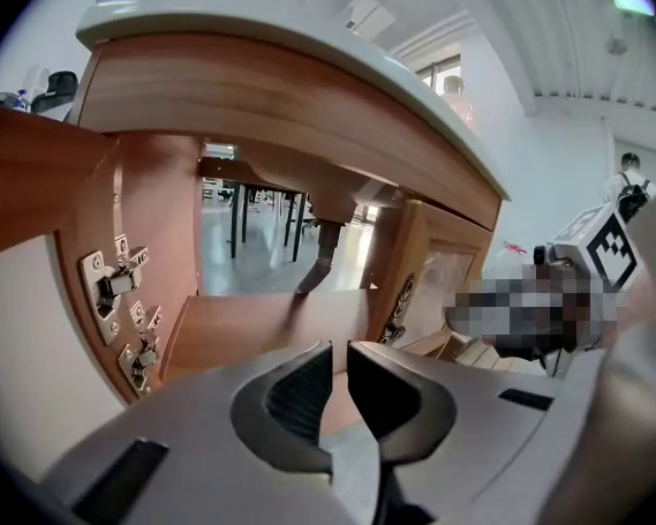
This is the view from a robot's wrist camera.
<question>Report the depth value at the wooden cabinet near (277, 107).
A: 0.02 m B: 0.04 m C: 0.15 m D: 0.08 m</question>
<answer>D</answer>
<question>Of the point at (494, 197) and the point at (304, 107), which one is farther from the camera?
A: the point at (304, 107) B: the point at (494, 197)</question>
<answer>B</answer>
<question>When you look at this picture and think about how far things are from the camera, which would you say is nearer, the point at (363, 321) or the point at (276, 127)?
A: the point at (363, 321) B: the point at (276, 127)</question>
<answer>B</answer>
